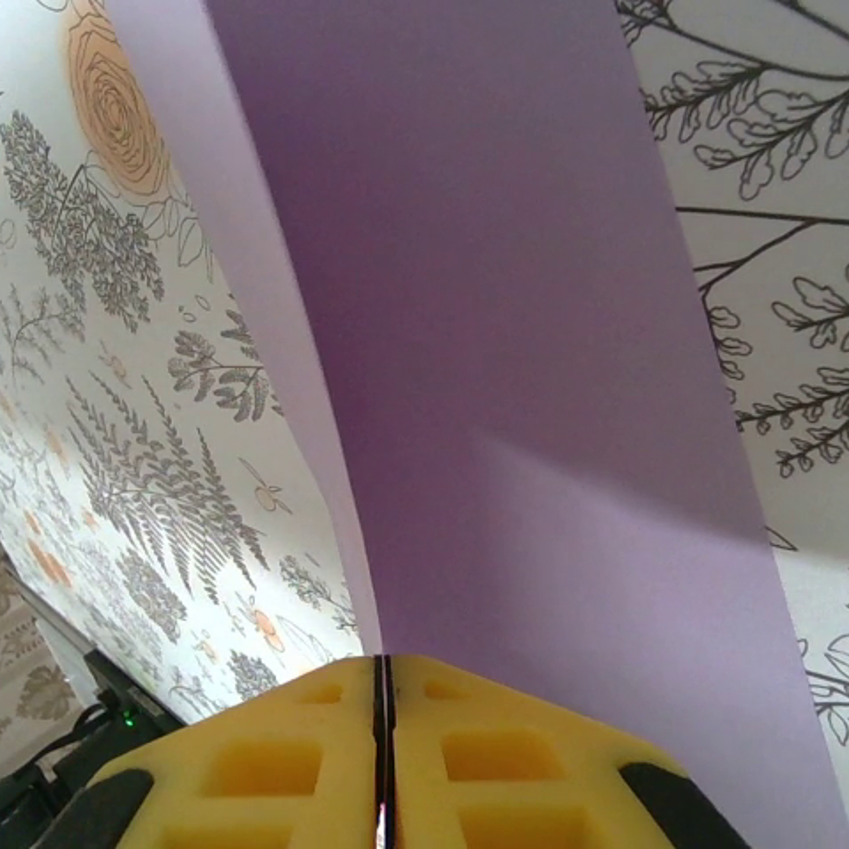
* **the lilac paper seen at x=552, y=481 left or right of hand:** Right.
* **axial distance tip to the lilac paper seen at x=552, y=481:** 2.6 cm.
